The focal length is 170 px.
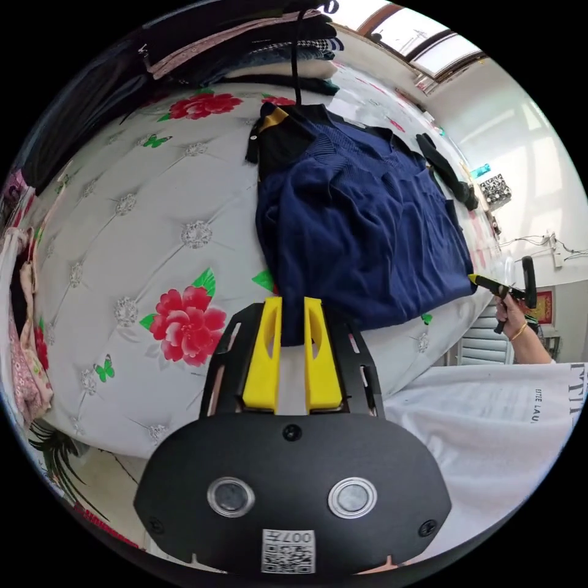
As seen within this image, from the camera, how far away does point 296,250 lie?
0.720 ft

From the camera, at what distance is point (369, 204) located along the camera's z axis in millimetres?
278

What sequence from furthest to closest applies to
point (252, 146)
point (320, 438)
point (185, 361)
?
point (252, 146)
point (185, 361)
point (320, 438)

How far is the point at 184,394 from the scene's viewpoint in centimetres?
17.5

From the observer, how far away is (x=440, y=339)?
0.321 meters

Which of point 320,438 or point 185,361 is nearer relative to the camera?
point 320,438

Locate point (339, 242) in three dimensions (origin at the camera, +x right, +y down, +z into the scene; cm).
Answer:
(6.1, -8.1, 23.5)

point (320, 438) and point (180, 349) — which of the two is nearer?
point (320, 438)

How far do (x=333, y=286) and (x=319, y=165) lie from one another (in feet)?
0.750

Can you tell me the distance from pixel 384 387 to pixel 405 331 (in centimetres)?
11.1

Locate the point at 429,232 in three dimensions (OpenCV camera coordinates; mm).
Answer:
(335, -169, 339)

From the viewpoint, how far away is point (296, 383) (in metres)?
0.221

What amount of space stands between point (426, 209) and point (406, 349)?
383 mm

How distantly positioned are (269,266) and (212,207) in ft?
0.414

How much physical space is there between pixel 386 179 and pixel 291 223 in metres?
0.309

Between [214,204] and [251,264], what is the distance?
0.110 meters

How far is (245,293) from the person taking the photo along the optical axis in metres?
0.220

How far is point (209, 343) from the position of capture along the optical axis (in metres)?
0.198

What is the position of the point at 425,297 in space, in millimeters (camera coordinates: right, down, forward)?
(255, -4, 285)

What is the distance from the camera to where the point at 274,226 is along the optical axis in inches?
8.39

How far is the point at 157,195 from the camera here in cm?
18.8

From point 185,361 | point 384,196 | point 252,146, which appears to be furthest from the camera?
point 384,196

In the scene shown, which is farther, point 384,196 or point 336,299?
point 384,196
